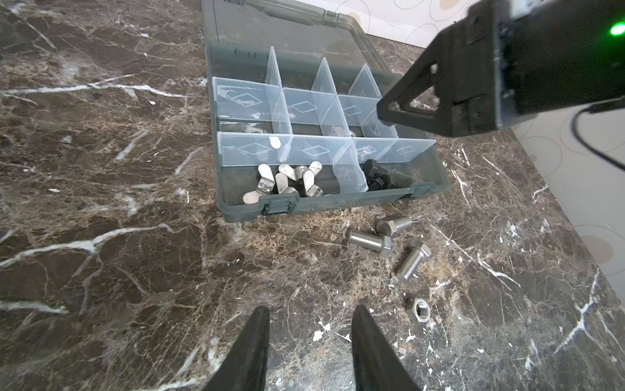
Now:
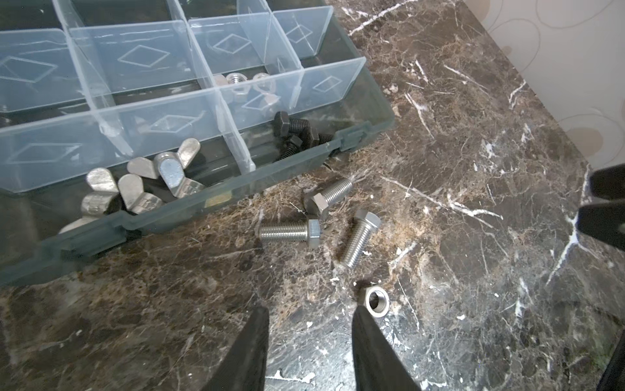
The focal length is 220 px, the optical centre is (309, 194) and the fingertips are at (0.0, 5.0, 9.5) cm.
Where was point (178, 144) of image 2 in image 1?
[309, 162]
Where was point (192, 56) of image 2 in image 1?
[327, 112]
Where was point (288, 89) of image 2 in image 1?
[382, 147]
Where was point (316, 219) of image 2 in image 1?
[389, 237]
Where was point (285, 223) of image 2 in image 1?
[367, 233]
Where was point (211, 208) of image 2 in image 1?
[319, 209]
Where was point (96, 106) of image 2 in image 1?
[291, 132]
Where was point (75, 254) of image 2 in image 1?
[266, 210]
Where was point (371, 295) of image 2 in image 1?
[418, 304]
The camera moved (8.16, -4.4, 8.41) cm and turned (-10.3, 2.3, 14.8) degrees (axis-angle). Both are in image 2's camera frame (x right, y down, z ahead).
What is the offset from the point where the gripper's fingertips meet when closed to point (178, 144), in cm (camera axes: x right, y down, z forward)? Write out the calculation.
In image 1: (309, 162)
Lens distortion: small
With the camera's turn undone = (309, 162) rotated by (10.3, -2.3, -14.8) degrees = (286, 123)
Parallax in x = 286 - 178 = 108 px
Pixels from centre = 286 - 309 = -23 px
Depth = (focal length * move right - pixels from centre * move ahead) / parallax = (220 * 8.16 - (-23) * 8.41) / 108 = (1795.2 - (-193.43)) / 108 = 1988.63 / 108 = 18.4 cm
Right of the camera: about -11.0 cm
Down from the camera: about -3.9 cm
Offset = (right, down, depth) - fingertips = (-11.0, -3.9, 18.4) - (0.0, 5.0, 9.5) = (-11.0, -8.9, 8.9) cm
Between the fingers? no
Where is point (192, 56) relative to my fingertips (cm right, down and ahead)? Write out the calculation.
In image 1: (327, 112)
Lens distortion: small
With the camera's turn undone = (327, 112) rotated by (10.3, -2.3, -14.8) degrees = (291, 63)
Parallax in x = 291 - 192 = 99 px
Pixels from centre = 291 - 309 = -18 px
Depth = (focal length * move right - pixels from centre * move ahead) / parallax = (220 * 8.16 - (-18) * 8.41) / 99 = (1795.2 - (-151.38)) / 99 = 1946.58 / 99 = 19.7 cm
Right of the camera: about -10.6 cm
Down from the camera: about -11.6 cm
Offset = (right, down, depth) - fingertips = (-10.6, -11.6, 19.7) - (0.0, 5.0, 9.5) = (-10.6, -16.6, 10.2) cm
Between the fingers? no
